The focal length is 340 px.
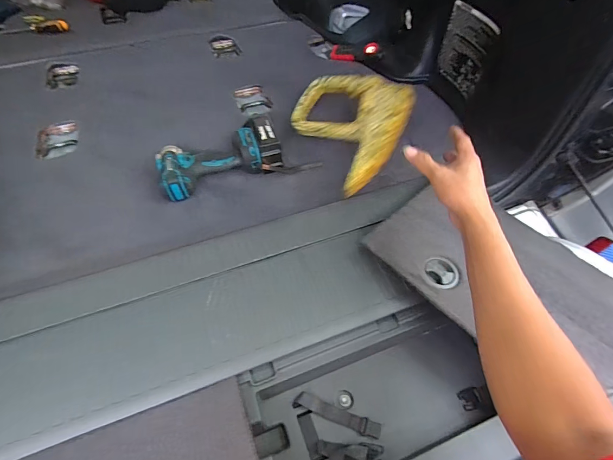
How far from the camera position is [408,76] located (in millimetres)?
937

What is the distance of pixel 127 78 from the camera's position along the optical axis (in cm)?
97.3

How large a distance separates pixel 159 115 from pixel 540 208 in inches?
36.39

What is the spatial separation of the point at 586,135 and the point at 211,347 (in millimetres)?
729

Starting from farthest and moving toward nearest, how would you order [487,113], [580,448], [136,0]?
[136,0] > [487,113] > [580,448]

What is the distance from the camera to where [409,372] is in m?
0.528

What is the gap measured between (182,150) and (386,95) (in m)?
0.434

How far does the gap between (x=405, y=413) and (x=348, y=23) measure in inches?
40.14

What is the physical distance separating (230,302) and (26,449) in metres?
0.306

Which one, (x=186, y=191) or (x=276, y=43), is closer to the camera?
(x=186, y=191)

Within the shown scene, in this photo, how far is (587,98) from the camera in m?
0.534

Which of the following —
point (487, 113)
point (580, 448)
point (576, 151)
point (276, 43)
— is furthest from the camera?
point (276, 43)

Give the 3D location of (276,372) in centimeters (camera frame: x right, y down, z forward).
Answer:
(-4.5, 21.3, 50.6)

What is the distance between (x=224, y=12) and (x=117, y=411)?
4.405 feet

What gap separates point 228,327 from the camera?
521mm

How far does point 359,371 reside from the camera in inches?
21.59

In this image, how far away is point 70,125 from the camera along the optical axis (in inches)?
33.05

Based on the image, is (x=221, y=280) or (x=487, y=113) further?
(x=487, y=113)

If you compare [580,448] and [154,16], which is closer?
[580,448]

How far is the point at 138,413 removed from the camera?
0.455m

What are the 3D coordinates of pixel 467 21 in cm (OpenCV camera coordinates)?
(35.6, -45.9, 74.9)

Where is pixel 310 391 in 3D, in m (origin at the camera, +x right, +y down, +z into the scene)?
(0.006, 0.253, 0.533)

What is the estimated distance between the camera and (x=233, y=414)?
45.3 centimetres
